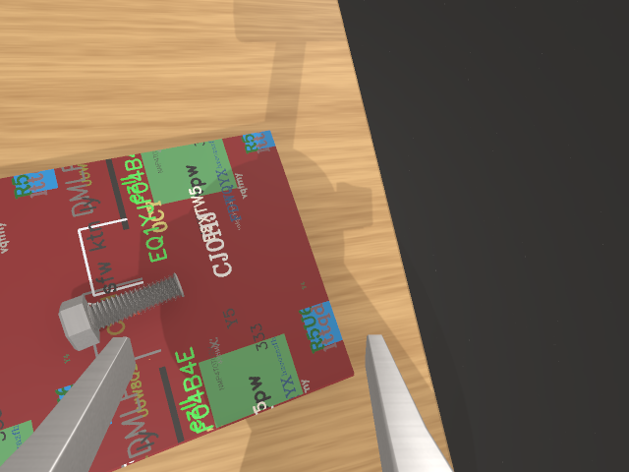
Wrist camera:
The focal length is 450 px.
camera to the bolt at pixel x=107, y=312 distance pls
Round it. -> Approximately 19 cm.
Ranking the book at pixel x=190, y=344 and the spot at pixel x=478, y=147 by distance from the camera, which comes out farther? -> The spot at pixel x=478, y=147.
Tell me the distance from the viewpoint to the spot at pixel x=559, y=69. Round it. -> Approximately 134 cm.
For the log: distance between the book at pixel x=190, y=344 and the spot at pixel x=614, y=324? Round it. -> Approximately 123 cm.
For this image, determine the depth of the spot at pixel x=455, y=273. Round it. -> Approximately 104 cm.
